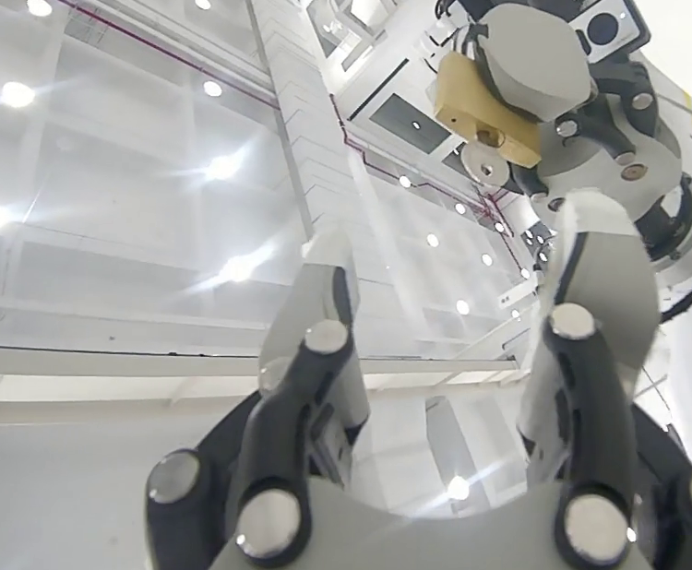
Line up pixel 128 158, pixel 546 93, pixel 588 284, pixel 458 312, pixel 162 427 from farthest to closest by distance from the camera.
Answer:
pixel 458 312
pixel 128 158
pixel 162 427
pixel 546 93
pixel 588 284

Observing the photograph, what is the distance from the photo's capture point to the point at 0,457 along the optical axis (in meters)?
2.619

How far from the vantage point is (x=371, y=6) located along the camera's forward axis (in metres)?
4.589

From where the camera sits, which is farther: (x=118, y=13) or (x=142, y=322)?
(x=118, y=13)

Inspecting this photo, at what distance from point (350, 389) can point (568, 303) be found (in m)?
0.047

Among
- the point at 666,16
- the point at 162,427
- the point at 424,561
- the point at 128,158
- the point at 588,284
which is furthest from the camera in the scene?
the point at 128,158

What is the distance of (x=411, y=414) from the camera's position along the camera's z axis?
4270 millimetres

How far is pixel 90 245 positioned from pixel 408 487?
3156 mm

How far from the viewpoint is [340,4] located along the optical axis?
4.594 m

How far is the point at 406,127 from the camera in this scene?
5756 millimetres

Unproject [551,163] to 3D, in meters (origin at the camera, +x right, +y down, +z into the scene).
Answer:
(0.100, -0.058, 0.196)

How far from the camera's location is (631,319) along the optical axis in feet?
0.280

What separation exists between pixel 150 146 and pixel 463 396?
3931mm

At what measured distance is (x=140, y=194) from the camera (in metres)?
3.681

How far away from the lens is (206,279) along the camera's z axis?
376.2cm

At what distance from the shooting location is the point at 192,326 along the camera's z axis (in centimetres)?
355.0

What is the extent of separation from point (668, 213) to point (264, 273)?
3.985 m

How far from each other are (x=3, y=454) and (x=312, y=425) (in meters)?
3.243

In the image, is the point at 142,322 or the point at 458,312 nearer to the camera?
the point at 142,322

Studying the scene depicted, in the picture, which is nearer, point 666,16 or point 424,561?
point 424,561

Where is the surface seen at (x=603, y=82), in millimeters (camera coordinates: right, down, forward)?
(111, -87, 165)

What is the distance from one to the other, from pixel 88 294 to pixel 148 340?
19.64 inches

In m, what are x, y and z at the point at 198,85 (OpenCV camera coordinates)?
(-1.479, -2.023, 4.452)
